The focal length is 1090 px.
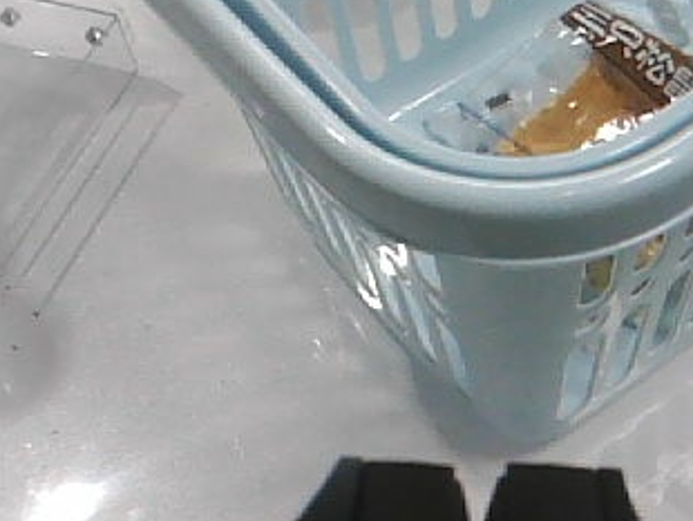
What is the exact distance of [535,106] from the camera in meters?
0.392

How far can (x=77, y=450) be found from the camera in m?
0.409

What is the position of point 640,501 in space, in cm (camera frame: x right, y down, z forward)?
(10.0, 8.3, 36.5)

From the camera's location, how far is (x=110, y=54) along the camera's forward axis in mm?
529

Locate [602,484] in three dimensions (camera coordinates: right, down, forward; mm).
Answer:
(25, 22, 107)

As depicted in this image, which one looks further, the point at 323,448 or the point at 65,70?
the point at 65,70

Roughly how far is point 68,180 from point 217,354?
0.117 m

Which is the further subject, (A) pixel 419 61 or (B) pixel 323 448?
(A) pixel 419 61

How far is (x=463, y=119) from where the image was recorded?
0.403 metres

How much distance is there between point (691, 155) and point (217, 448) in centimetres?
23.4

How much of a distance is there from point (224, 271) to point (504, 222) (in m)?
0.244

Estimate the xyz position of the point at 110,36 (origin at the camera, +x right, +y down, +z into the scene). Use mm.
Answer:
(-109, -104, 536)

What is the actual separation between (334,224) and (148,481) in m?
0.113

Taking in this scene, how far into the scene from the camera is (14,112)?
51.5 centimetres

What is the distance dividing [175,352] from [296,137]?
203 millimetres

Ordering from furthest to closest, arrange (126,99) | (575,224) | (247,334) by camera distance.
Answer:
1. (126,99)
2. (247,334)
3. (575,224)

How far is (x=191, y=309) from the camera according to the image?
1.438 feet

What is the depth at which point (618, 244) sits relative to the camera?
0.225 meters

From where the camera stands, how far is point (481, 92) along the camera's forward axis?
40.8cm

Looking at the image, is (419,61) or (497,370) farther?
(419,61)

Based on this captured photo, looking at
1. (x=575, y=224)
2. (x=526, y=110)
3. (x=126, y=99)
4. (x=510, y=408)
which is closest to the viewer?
(x=575, y=224)

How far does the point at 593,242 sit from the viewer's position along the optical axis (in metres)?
0.222
